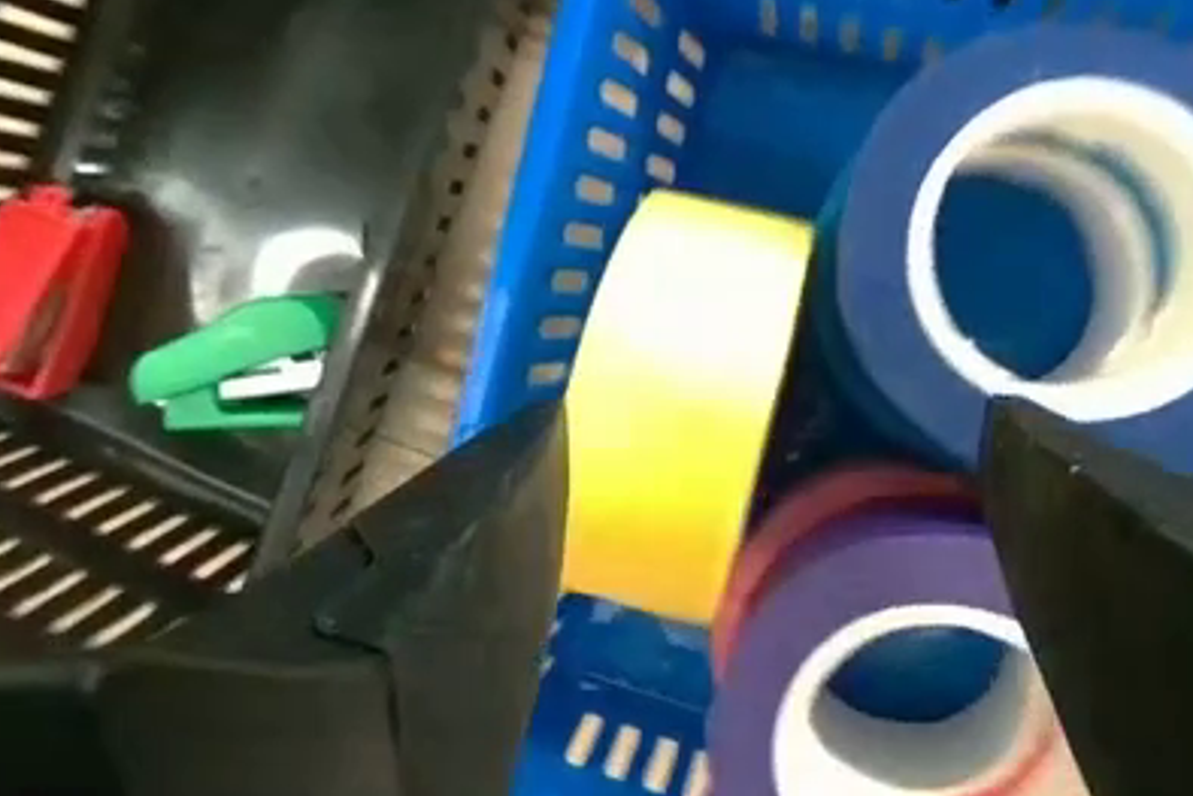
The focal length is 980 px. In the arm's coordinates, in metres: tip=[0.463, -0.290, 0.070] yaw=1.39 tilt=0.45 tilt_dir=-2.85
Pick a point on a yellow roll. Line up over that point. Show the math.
Yellow roll: at (679, 404)
Where the gripper would land: (800, 428)
Error right in the image: about -0.014 m
Error up in the image: about 0.004 m
Image right, in the arm's axes = (cos(yaw), sin(yaw)) = (cos(1.39), sin(1.39)) = (0.180, 0.984)
Image up, in the arm's axes = (-sin(yaw), cos(yaw)) = (-0.984, 0.180)
Move = error right * image right + error up * image up = -0.014 * (0.180, 0.984) + 0.004 * (-0.984, 0.180) = (-0.006, -0.013) m
Target = tip + move = (0.463, -0.290) + (-0.006, -0.013) = (0.457, -0.303) m
Length of the move = sqrt((-0.006)^2 + (-0.013)^2) = 0.014 m
Lined up already (within 0.02 m)? 0.014 < 0.02, so yes
